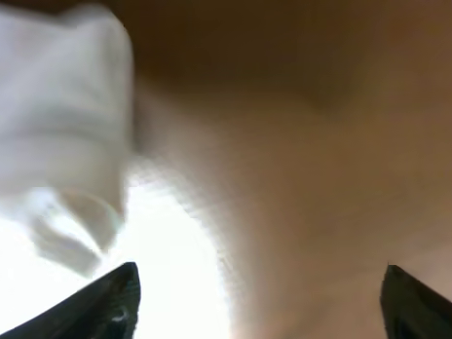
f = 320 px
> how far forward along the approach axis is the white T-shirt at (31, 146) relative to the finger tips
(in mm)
41
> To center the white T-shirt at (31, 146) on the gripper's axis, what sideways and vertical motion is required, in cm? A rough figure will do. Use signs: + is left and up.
9, 3
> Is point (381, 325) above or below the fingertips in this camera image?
below
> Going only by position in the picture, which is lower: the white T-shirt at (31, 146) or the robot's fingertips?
the robot's fingertips
